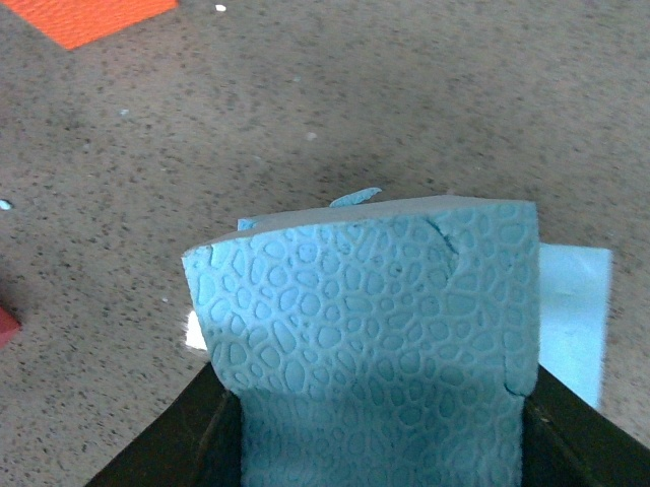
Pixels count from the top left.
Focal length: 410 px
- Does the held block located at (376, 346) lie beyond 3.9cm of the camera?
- Yes.
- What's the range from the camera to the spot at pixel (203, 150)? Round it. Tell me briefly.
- About 20cm from the camera.
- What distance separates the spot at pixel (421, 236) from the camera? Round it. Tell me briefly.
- Depth: 7cm.
